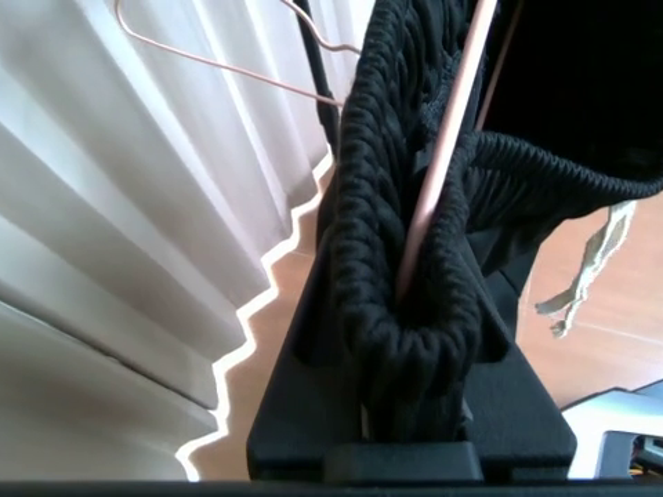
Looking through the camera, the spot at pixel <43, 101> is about 639mm away.
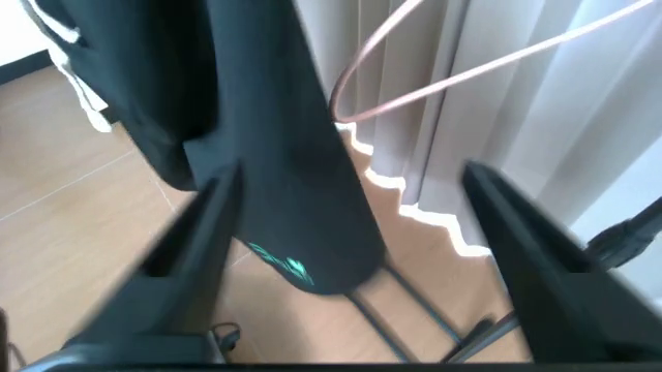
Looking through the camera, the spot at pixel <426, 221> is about 1222mm away.
